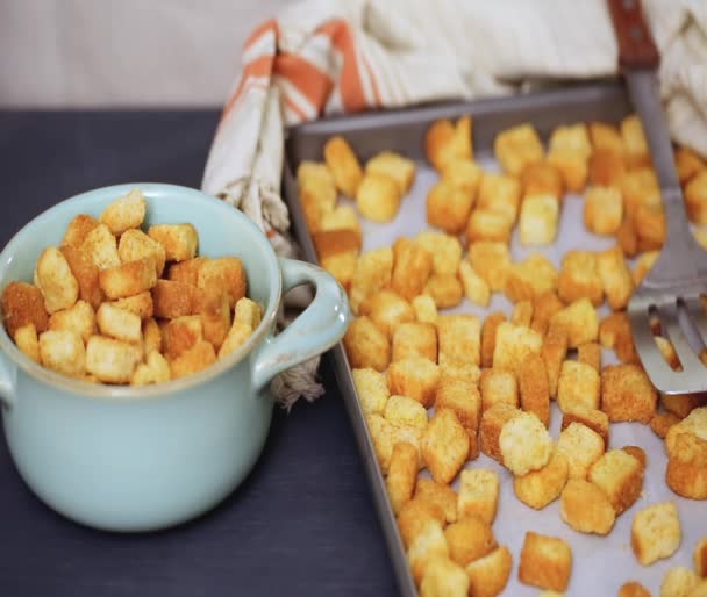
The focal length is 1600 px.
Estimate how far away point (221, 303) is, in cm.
53.6
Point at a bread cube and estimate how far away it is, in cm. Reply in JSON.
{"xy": [444, 446], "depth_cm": 55.3}
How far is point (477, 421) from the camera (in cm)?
57.2
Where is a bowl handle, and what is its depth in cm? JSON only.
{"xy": [306, 325], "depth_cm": 52.6}
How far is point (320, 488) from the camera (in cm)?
56.7
